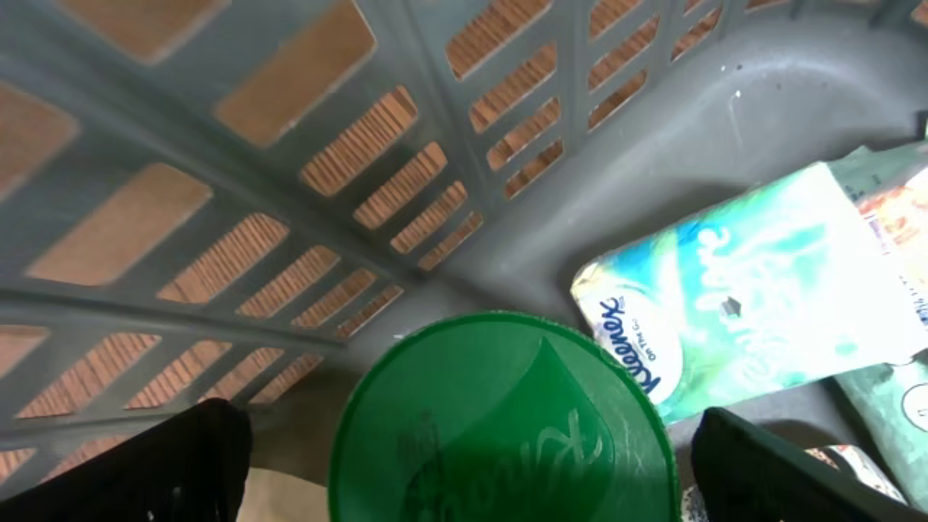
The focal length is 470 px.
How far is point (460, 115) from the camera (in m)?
0.106
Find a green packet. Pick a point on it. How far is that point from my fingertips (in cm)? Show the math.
Where the fingertips would meet: pixel (461, 429), depth ≈ 9.5 cm
Green packet: pixel (748, 303), depth ≈ 12.1 cm
Ahead = object depth − fingertip depth = 12.1 − 9.5 = 2.6 cm
Right of the fingertips ≈ 7.4 cm
Down from the fingertips ≈ -2.3 cm
Distance = √(ahead² + right² + down²) = √(2.6² + 7.4² + (-2.3)²) = 8.2 cm
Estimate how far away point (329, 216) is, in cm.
10.4
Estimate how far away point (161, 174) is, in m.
0.069
